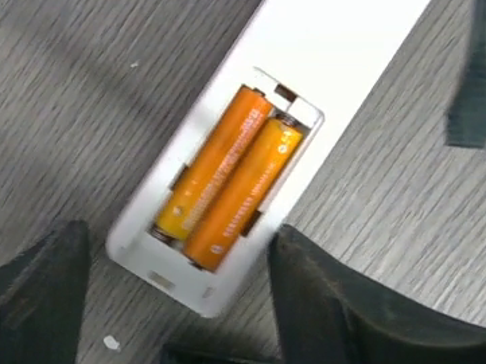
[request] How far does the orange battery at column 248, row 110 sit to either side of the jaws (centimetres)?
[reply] 1.8 to the right
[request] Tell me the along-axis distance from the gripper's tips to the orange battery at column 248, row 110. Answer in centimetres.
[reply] 1.5
